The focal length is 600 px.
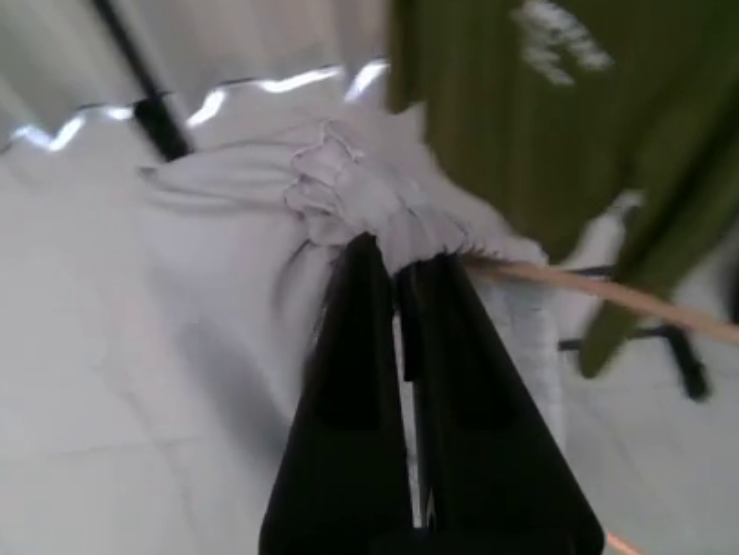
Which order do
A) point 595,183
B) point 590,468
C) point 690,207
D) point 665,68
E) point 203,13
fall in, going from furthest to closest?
point 203,13
point 590,468
point 595,183
point 690,207
point 665,68

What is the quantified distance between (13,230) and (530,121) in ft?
4.329

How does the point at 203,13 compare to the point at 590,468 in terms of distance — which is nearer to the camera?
the point at 590,468

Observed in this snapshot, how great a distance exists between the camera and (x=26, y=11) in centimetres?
122.8

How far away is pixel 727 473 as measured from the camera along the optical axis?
105.5cm

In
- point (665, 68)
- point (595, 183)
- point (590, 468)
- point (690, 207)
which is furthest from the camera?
point (590, 468)

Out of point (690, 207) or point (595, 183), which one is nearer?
point (690, 207)

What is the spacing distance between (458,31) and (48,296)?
45.04 inches

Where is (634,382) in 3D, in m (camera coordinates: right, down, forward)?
(0.495, 0.196, 1.134)

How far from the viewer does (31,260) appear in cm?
137.2

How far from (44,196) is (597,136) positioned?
4.526 ft

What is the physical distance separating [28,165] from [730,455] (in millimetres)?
1704

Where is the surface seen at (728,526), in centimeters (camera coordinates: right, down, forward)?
(60.0, 41.6, 102.1)

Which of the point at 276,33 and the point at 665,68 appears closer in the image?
the point at 665,68

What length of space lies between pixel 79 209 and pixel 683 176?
136.0 cm

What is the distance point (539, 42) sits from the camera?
0.526 m

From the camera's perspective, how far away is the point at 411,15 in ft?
2.086

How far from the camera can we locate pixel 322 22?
4.475ft

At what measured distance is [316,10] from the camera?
1331mm

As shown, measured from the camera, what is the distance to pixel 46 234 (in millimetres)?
1400

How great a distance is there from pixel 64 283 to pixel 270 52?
2.439ft

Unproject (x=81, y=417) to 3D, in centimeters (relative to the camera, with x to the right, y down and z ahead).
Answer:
(-59.4, 28.8, 119.7)

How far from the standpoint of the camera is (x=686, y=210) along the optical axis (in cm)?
51.0
